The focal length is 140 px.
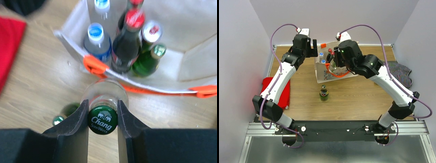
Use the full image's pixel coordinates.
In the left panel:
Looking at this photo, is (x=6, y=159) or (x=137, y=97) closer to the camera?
(x=6, y=159)

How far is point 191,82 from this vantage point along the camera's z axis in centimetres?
36.6

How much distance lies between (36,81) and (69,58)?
129 millimetres

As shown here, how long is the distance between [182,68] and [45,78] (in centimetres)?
43.4

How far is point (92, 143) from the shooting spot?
446 millimetres

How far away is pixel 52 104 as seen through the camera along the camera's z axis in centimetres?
46.2

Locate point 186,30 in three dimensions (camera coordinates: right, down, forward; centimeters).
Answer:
(19.6, -12.8, 35.5)

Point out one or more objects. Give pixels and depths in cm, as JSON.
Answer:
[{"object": "green bottle", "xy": [149, 59], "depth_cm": 32.9}, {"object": "can", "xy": [151, 31], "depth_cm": 34.7}, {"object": "green cap", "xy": [102, 120], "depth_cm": 12.3}]

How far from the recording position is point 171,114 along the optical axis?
1.483 ft

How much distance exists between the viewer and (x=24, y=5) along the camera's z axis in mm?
134

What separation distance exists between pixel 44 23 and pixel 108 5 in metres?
0.313

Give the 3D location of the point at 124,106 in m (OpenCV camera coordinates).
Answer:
(0.013, 0.021, 0.120)

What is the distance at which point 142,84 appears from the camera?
1.496 ft

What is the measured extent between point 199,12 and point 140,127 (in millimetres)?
319

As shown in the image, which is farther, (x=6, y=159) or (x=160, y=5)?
(x=160, y=5)

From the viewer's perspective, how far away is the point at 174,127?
447 millimetres

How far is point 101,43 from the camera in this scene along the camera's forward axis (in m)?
0.290
